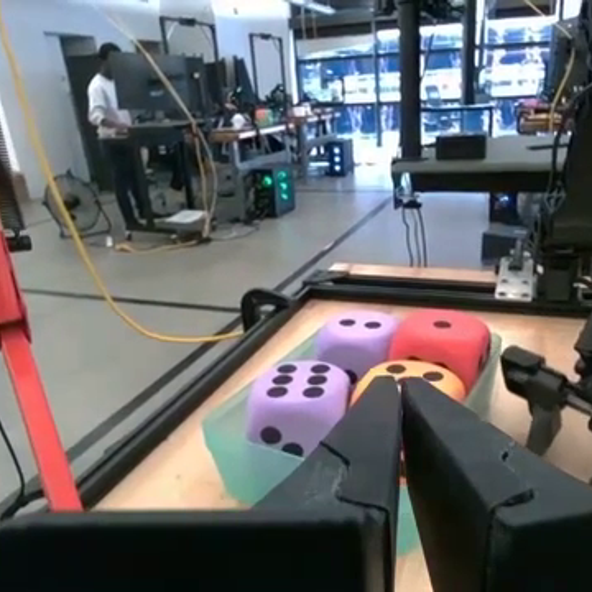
Prompt: Which side of the dice seen at (298, 395) is the inner side, facing the red die seen at (439, 337), in the image, right or left?
a: right b: left
Response: a

Prompt: Hand placement for shoving the red die seen at (439, 337) toward the gripper: left or right side of it, from the camera's view?
a: left b: right
Response: b

Prompt: In the camera's view, would moving the gripper a little to the right bring it sideways nearer to the dice seen at (298, 395)?
a: no b: yes
Response: a

